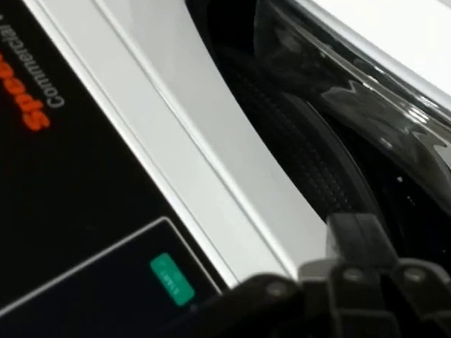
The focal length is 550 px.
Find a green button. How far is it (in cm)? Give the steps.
Pixel: (172, 278)
Endpoints: (156, 257), (188, 302)
Apparent size = sqrt((188 - 156)^2 + (302 - 257)^2) = 55 px
Physical size: about 2.4 cm
Depth = focal length * physical size / apparent size = 550 * 2.4 / 55 = 24.0 cm
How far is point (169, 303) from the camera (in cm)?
23.1
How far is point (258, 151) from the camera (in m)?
0.34
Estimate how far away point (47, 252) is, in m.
0.21
